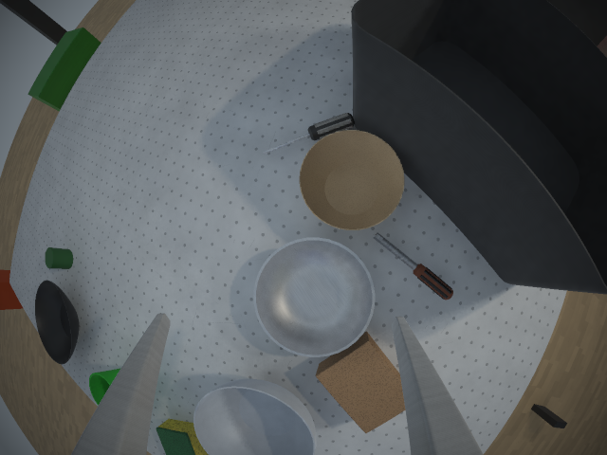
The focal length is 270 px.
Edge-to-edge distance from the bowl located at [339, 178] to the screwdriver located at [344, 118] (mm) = 32
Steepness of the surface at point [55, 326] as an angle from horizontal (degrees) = 42
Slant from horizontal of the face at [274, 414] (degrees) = 0
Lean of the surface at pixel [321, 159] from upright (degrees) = 30
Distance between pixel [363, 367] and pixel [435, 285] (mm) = 125
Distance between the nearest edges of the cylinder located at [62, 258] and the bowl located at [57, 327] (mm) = 23
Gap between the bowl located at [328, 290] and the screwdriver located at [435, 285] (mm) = 38
